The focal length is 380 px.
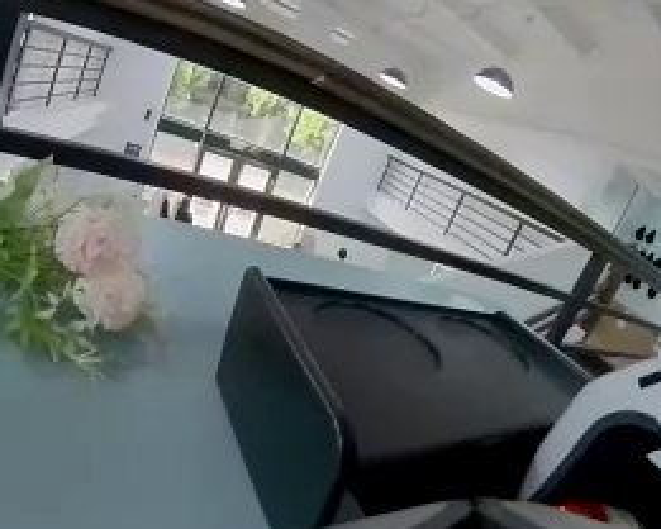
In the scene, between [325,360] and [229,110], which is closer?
[325,360]

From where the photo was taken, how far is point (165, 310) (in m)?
0.30

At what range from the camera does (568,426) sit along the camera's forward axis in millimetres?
157

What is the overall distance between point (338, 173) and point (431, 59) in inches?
90.99

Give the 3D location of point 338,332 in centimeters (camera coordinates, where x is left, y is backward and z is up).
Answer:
(-0.3, -20.7, -3.6)

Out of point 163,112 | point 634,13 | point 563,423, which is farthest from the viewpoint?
point 163,112

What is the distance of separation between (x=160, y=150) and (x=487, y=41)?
472.6 centimetres

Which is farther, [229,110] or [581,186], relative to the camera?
[229,110]

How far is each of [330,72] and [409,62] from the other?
599.2 cm

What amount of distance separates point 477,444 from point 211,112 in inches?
241.66

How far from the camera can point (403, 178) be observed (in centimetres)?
597.0

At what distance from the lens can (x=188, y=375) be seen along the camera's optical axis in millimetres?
241

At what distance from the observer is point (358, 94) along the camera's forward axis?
1.892ft

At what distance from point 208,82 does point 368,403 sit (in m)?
6.06

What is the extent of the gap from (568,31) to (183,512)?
5.41 metres

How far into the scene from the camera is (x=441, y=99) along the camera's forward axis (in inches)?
235.99

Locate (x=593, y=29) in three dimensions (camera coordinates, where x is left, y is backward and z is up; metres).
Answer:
(-2.814, -3.503, 2.958)

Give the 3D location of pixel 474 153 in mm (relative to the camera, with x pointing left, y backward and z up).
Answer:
(-257, -676, 216)

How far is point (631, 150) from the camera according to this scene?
132.32 inches

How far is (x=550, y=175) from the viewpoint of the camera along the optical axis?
169.83 inches

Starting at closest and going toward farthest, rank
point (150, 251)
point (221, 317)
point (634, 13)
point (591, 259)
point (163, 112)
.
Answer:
point (221, 317) < point (150, 251) < point (591, 259) < point (634, 13) < point (163, 112)

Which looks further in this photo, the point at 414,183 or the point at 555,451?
the point at 414,183

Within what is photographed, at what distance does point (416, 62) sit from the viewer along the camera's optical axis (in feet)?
18.66
